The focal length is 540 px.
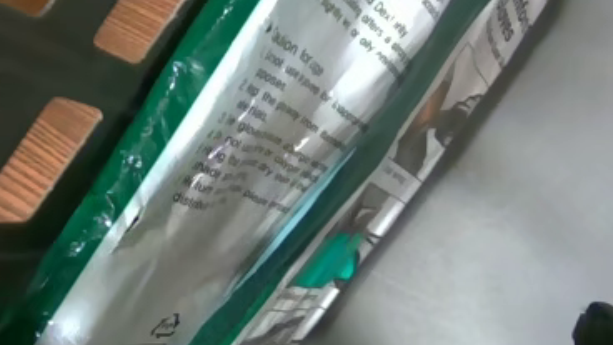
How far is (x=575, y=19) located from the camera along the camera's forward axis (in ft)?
0.64

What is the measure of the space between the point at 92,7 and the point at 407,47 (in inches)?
2.90

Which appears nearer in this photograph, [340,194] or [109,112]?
[109,112]

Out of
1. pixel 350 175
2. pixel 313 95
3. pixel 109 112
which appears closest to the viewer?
pixel 109 112

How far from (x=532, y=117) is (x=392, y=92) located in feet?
0.30

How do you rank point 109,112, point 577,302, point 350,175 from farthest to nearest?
point 577,302, point 350,175, point 109,112

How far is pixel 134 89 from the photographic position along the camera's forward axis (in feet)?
0.31

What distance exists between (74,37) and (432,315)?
0.548ft

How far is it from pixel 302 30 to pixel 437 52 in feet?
0.17

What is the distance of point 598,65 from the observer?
0.19 metres

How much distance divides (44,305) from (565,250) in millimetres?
168

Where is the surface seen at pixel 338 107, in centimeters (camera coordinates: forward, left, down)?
(12.1, -0.7, -1.5)

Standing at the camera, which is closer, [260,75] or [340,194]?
[260,75]

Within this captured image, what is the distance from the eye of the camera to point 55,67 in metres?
0.08

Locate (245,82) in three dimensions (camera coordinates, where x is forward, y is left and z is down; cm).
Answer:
(9.8, 1.1, -1.6)

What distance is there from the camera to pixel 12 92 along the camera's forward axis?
0.251 feet

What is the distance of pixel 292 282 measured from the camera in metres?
0.16

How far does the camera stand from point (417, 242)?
0.21 metres

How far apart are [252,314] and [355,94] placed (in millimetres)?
68

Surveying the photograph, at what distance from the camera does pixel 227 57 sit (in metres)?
0.09

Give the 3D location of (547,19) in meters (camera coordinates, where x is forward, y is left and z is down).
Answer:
(0.199, -0.089, -0.057)

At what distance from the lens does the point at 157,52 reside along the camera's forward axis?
93mm

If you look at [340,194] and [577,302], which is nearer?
[340,194]
